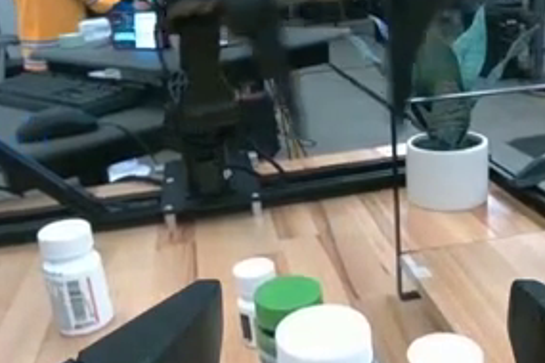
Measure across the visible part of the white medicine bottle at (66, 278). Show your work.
Physical span ≈ 4.8 cm
Opposite edges: (47, 284), (104, 269)
Span in pixels = √((104 − 47)² + (284 − 269)²) = 59 px
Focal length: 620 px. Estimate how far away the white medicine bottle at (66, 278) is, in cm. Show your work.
Distance = focal length × physical span ÷ span in pixels = 620 × 4.8 ÷ 59 = 50.4 cm
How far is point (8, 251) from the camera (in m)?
0.730
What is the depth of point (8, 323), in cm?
57.4
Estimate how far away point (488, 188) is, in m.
0.786
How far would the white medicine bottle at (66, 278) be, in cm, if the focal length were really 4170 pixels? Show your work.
Distance = focal length × physical span ÷ span in pixels = 4170 × 4.8 ÷ 59 = 339.3 cm
